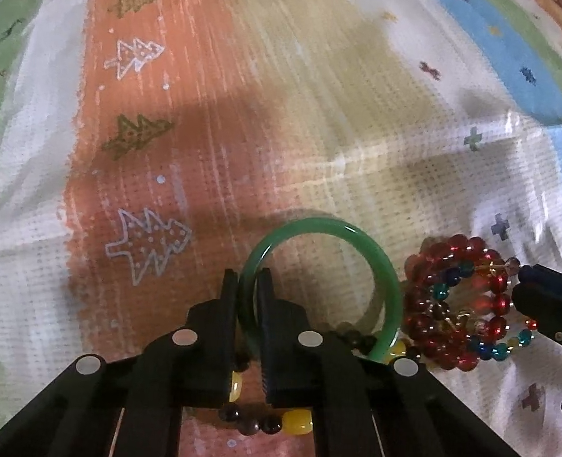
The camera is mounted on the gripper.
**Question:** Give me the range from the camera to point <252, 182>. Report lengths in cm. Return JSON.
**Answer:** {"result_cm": 14.4}

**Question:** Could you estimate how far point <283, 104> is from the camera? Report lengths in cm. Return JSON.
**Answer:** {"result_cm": 15.7}

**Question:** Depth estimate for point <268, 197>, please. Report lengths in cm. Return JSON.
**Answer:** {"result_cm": 14.4}

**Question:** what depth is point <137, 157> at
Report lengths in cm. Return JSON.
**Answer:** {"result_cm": 13.6}

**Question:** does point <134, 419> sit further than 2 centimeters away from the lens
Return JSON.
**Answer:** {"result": true}

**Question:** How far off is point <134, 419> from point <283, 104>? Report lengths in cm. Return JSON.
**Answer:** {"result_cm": 15.5}

